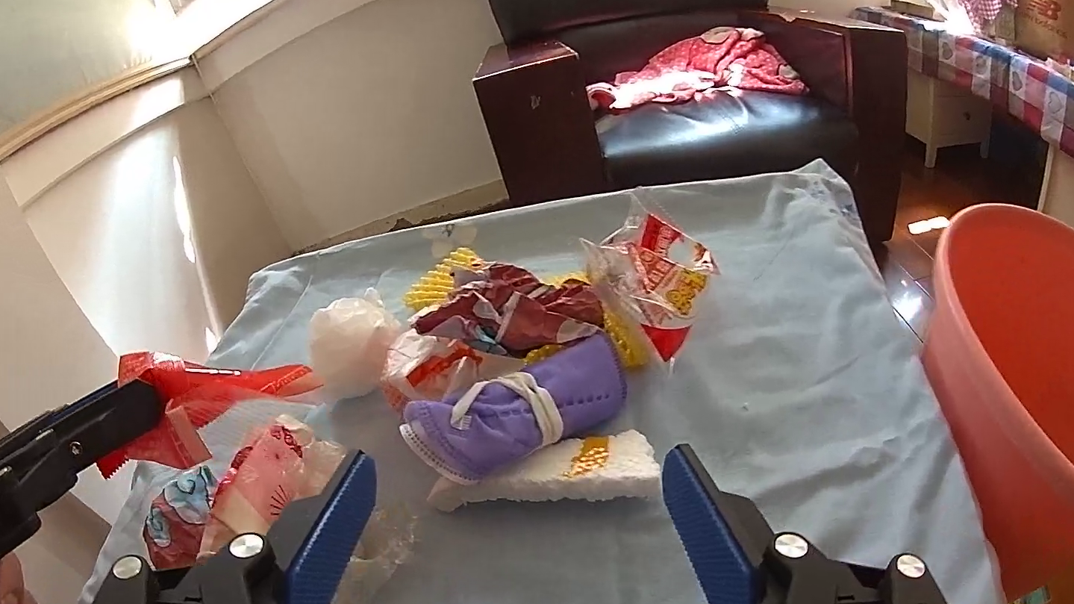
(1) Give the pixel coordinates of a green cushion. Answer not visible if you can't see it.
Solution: not visible
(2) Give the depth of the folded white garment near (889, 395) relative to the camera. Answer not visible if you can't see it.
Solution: not visible
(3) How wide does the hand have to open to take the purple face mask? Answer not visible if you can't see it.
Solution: 3.5 cm
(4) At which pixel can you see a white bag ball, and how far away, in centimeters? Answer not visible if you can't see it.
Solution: (349, 346), 24.0 cm
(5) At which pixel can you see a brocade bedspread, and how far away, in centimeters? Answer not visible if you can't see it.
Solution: not visible
